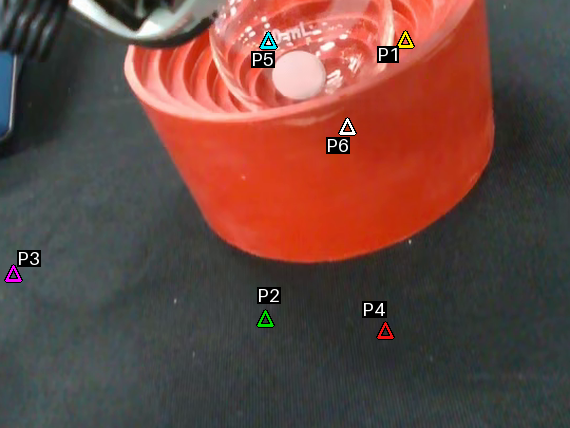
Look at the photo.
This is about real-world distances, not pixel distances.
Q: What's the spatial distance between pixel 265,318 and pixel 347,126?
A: approx 5.5 cm
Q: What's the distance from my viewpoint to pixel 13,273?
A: Approximately 20.5 cm.
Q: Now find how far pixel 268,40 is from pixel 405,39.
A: 3.7 cm or so.
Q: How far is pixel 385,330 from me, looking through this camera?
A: Its depth is about 15.3 cm.
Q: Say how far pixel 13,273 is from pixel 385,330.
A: I get 12.2 cm.
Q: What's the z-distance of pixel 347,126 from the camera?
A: Estimated at 14.0 cm.
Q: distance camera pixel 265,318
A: Roughly 16.5 cm from the viewpoint.
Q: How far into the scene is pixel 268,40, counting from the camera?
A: The depth is 16.5 cm.
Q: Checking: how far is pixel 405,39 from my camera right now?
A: That's 17.3 cm.
